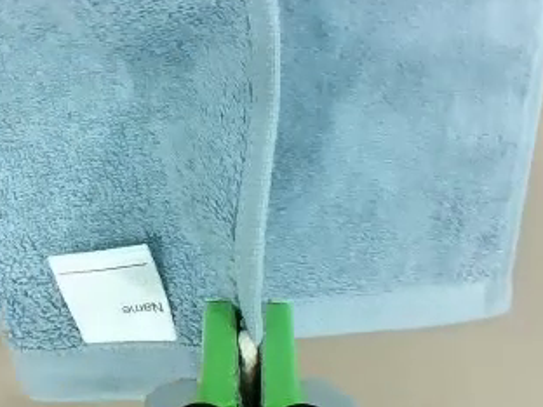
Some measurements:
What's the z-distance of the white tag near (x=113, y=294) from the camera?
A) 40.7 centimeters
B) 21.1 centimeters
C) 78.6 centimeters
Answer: B
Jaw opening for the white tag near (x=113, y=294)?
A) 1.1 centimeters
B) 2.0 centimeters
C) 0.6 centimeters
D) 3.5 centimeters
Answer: D
